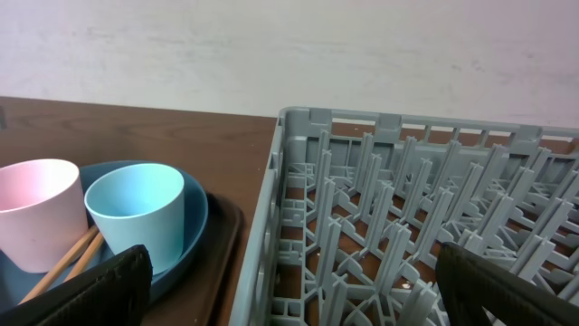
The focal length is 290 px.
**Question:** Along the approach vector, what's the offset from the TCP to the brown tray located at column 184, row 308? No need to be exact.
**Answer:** 4 inches.

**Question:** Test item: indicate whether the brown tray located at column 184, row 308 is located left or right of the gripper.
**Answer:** Left.

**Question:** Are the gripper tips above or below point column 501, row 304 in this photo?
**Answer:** Above.

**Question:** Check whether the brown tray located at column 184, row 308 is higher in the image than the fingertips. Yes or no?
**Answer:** No.

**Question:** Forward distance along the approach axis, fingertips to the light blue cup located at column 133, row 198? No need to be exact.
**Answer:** 7 inches.

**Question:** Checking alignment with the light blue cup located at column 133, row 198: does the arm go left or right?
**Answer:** Left.

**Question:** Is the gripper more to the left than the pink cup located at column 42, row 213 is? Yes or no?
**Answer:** No.

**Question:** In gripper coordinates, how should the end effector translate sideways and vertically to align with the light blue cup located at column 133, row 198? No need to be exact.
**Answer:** 6 inches to the left, then 3 inches down.

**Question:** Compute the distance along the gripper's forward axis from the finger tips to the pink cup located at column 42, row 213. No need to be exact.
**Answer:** 5 inches.

